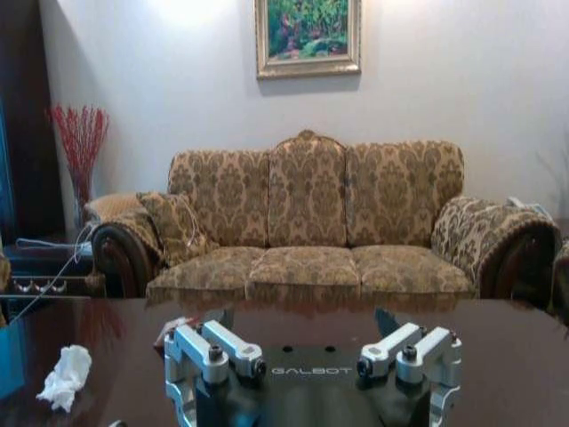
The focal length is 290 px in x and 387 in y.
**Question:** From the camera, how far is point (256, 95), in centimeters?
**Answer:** 223.2 centimeters

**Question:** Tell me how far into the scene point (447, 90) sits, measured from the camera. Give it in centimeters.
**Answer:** 205.7 centimeters

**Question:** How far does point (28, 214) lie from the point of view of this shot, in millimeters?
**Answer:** 2236 millimeters

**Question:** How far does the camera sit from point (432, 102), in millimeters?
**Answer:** 2079 millimeters

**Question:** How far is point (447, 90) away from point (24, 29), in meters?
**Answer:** 3.187 meters

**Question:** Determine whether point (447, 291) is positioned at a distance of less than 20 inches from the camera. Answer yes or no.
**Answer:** No

